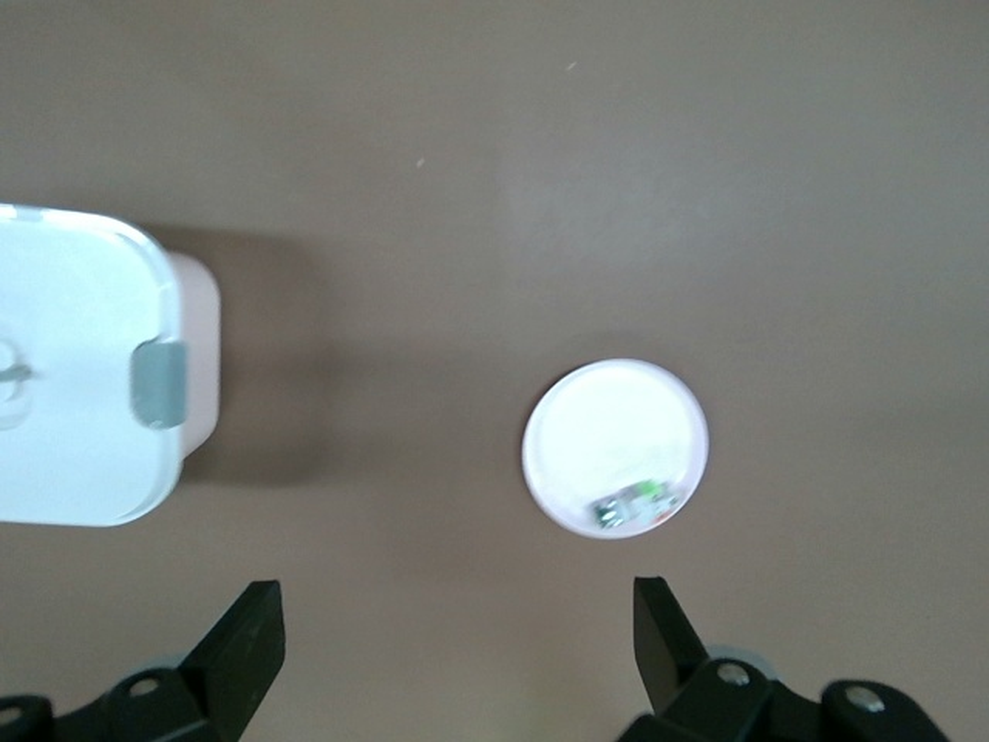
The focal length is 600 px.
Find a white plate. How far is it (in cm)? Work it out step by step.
Position in the image: (620, 424)
Edges: (523, 449), (706, 449)
Apparent size = 706 - 523 = 183 px
Actual size ~ 18.8 cm
Distance = focal length * actual size / apparent size = 600 * 18.8 / 183 = 61.6 cm
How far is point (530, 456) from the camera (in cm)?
60.9
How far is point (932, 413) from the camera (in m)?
0.62
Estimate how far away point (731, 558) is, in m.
0.64
